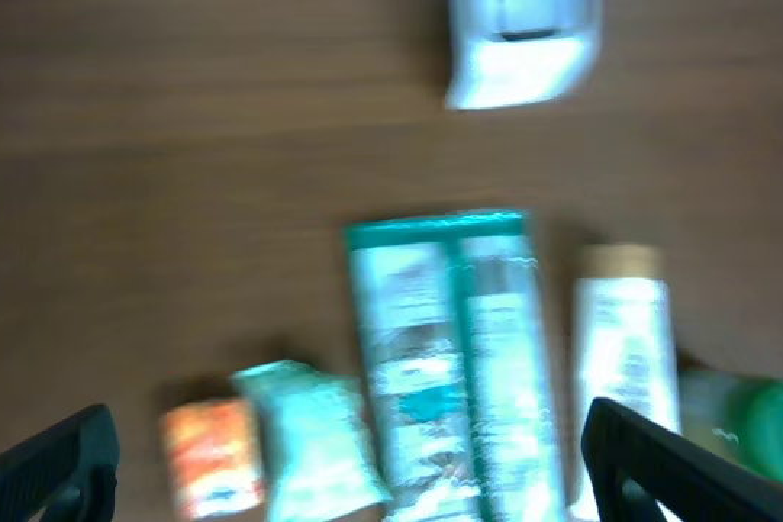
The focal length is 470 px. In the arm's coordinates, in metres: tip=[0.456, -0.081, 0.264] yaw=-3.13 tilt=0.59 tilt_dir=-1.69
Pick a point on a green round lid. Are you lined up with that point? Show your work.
Green round lid: at (779, 427)
Going straight down, the gripper lands at: (320, 350)
Gap right in the image ≈ 0.296 m
Gap up in the image ≈ -0.042 m
Image right, in the arm's axes = (cos(yaw), sin(yaw)) = (cos(-3.13), sin(-3.13)) = (-1.000, -0.012)
Image up, in the arm's axes = (-sin(yaw), cos(yaw)) = (0.012, -1.000)
Move = gap right × image right + gap up × image up = 0.296 × (-1.000, -0.012) + (-0.042) × (0.012, -1.000) = (-0.297, 0.038) m
Target = tip + move = (0.456, -0.081) + (-0.297, 0.038) = (0.159, -0.043) m
Distance to move = √((-0.297)² + 0.038²) = 0.299 m
Lined up (within 0.02 m)? 0.299 ≥ 0.02, so no
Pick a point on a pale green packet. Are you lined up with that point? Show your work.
Pale green packet: at (325, 485)
Going straight down, the gripper lands at: (320, 350)
Gap right in the image ≈ 0.004 m
Gap up in the image ≈ -0.088 m
Image right, in the arm's axes = (cos(yaw), sin(yaw)) = (cos(-3.13), sin(-3.13)) = (-1.000, -0.012)
Image up, in the arm's axes = (-sin(yaw), cos(yaw)) = (0.012, -1.000)
Move = gap right × image right + gap up × image up = 0.004 × (-1.000, -0.012) + (-0.088) × (0.012, -1.000) = (-0.005, 0.088) m
Target = tip + move = (0.456, -0.081) + (-0.005, 0.088) = (0.451, 0.007) m
Distance to move = √((-0.005)² + 0.088²) = 0.088 m
Lined up (within 0.02 m)? 0.088 ≥ 0.02, so no
